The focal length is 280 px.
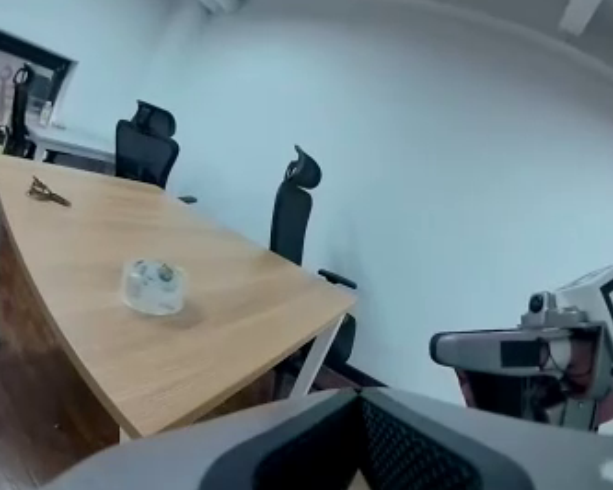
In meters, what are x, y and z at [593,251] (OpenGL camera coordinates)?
(1.672, -0.038, -1.125)

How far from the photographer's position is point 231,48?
214.2 centimetres

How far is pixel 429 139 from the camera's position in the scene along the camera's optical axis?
1521mm

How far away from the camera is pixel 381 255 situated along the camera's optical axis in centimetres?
165.2

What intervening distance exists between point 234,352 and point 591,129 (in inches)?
84.21

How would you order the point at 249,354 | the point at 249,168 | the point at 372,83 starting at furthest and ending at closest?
the point at 249,168, the point at 372,83, the point at 249,354

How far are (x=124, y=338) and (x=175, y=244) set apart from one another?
1.471ft

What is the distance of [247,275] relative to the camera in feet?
2.437

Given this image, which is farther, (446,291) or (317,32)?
(317,32)

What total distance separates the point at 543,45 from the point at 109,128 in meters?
3.711

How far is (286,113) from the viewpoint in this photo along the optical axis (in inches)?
75.34

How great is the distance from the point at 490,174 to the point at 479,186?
0.345 feet

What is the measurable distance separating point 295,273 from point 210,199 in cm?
151.4

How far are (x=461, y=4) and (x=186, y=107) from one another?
2.327 metres

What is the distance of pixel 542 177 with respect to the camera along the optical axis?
125.3cm

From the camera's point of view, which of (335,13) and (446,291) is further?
(335,13)

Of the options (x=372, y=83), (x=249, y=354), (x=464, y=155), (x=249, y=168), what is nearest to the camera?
(x=249, y=354)

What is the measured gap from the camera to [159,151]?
1.622 meters

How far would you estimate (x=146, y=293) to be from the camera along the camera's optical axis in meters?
0.394

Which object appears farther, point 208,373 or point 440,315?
point 440,315

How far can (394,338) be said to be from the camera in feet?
5.317

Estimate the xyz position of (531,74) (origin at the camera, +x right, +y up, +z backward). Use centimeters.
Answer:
(137.3, 109.5, -123.8)

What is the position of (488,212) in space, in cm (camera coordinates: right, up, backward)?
(104.9, 19.1, -139.2)
